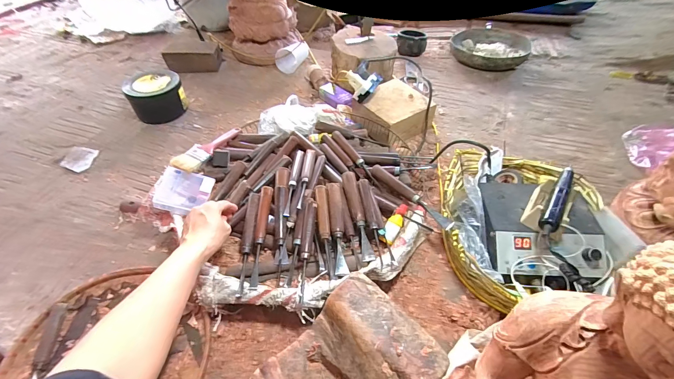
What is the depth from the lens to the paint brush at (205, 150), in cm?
67.2
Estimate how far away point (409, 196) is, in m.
0.577
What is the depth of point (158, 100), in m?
0.863
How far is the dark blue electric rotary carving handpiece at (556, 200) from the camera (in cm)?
49.7
